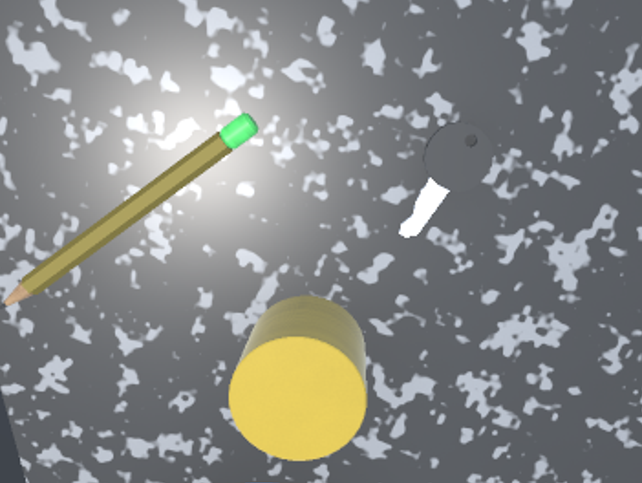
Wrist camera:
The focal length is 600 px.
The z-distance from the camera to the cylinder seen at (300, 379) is 7.1 in.
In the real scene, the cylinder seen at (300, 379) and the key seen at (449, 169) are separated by 3.2 in, point to point.
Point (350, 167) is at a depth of 7.9 in.
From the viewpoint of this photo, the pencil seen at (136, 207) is 7.9 in away.
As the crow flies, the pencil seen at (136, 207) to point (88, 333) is 2.1 in.
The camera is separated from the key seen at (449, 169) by 7.7 in.
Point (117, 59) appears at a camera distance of 7.8 in.
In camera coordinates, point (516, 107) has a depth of 7.6 in.
